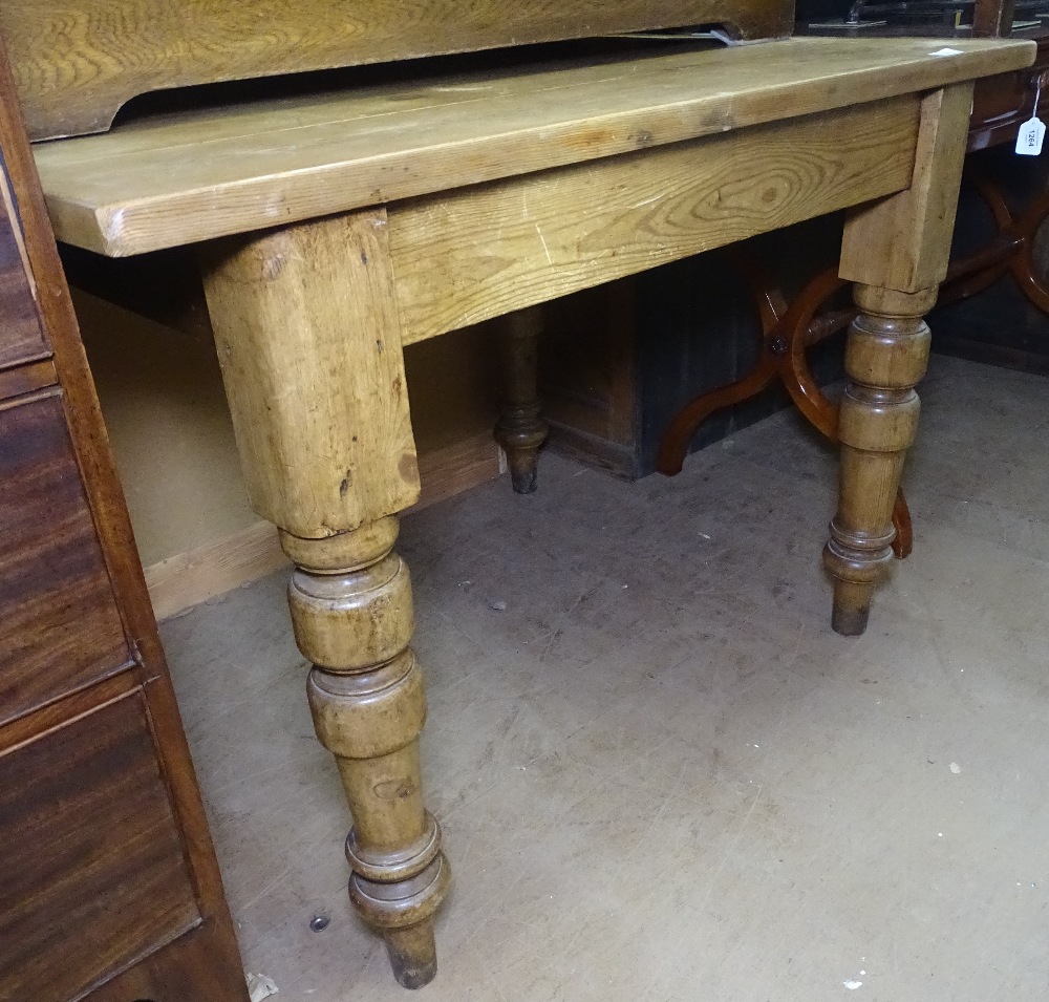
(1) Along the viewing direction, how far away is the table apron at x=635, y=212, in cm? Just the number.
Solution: 210.6
